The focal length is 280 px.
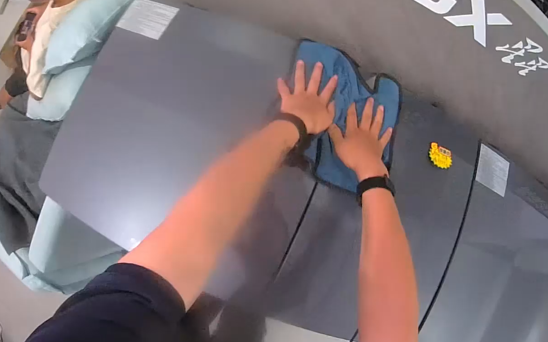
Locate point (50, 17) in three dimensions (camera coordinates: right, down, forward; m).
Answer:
(-0.736, -0.503, 0.597)

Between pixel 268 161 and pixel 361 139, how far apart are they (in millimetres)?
240

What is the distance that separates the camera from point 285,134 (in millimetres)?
388

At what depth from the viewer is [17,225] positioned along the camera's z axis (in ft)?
2.473

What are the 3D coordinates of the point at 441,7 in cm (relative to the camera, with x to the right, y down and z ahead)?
(30.4, -26.8, 36.0)

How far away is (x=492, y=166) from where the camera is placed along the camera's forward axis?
0.540m

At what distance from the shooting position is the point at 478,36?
0.367m

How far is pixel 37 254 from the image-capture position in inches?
24.64

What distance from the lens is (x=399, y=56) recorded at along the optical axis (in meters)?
0.544

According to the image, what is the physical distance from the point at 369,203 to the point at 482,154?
0.414 m

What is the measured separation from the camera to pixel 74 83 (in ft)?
2.374

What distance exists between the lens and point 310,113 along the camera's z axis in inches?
19.38

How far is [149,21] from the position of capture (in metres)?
0.521

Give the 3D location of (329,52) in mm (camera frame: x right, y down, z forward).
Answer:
(121, -242, 534)
